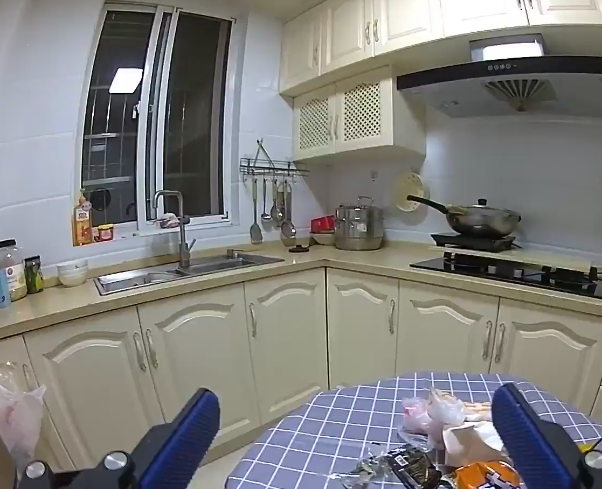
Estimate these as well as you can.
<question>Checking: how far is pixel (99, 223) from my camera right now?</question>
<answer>Somewhere near 1.524 m.</answer>
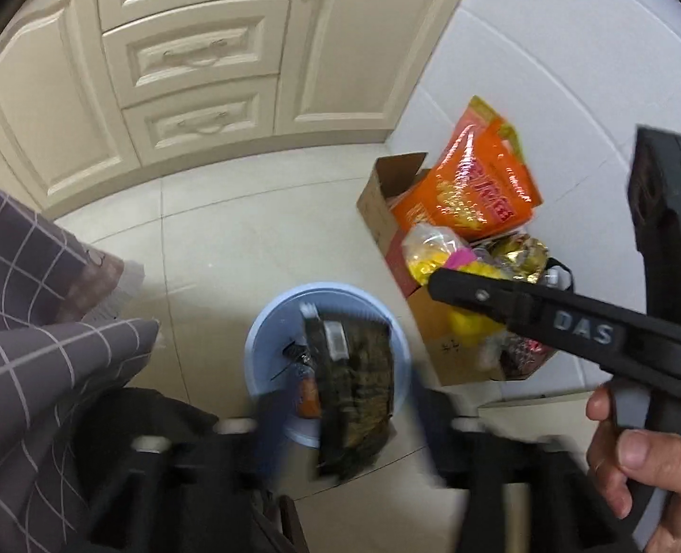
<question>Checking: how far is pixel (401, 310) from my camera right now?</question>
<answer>Somewhere near 0.762 m.</answer>
